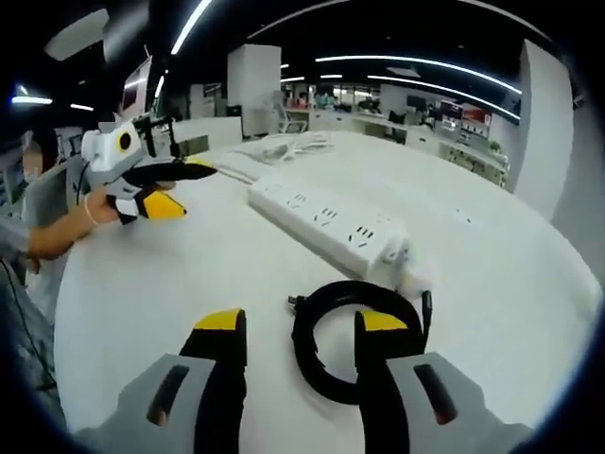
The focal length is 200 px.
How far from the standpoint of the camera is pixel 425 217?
267 mm

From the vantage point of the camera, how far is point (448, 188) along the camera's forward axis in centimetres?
37.8

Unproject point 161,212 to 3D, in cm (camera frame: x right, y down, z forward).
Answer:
(-14.0, -1.4, 16.6)

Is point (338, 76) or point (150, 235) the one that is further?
point (338, 76)

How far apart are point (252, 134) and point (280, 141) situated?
4036 mm

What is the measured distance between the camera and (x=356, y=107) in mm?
3649

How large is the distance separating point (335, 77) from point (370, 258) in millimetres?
5526

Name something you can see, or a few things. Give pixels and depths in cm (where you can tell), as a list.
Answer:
- white power strip (326, 224): 20.4 cm
- coiled black cable (354, 350)

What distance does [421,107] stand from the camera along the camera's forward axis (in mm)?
3458

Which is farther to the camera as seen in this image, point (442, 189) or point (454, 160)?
point (454, 160)

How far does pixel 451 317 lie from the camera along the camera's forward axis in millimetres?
129

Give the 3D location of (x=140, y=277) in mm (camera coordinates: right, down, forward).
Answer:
(-177, 57, 163)

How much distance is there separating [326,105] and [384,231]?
4.495m

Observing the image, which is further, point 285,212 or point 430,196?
point 430,196

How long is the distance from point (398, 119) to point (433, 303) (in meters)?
2.885

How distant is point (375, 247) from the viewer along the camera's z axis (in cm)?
17.6

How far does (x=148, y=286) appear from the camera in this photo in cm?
15.5

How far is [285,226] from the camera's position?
24.0 centimetres
